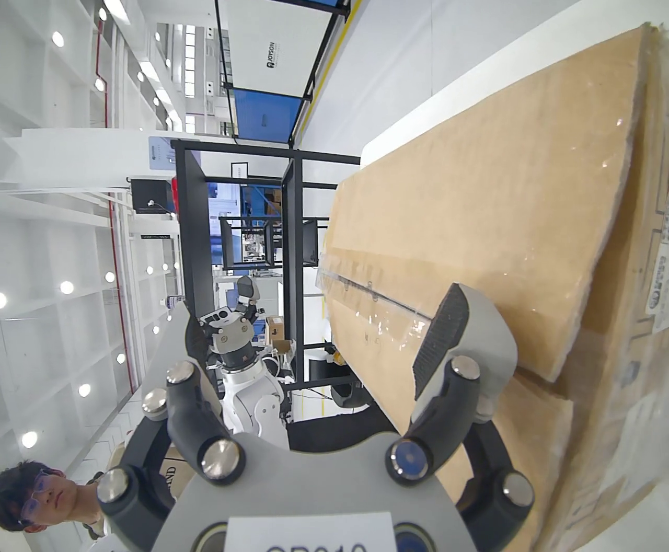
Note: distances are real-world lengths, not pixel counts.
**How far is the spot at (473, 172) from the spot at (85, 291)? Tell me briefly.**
My estimate is 5865 mm.

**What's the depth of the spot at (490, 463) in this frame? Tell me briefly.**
It's about 69 mm away.

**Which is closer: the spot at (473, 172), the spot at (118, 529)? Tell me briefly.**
The nearer one is the spot at (118, 529).

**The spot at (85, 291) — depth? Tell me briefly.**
It's roughly 4163 mm from the lens.

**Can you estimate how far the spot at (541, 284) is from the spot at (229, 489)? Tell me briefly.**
Approximately 110 mm.

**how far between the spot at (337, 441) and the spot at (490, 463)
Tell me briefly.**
Looks like 753 mm.

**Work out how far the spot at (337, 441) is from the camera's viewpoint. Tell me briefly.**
It's roughly 697 mm from the lens.

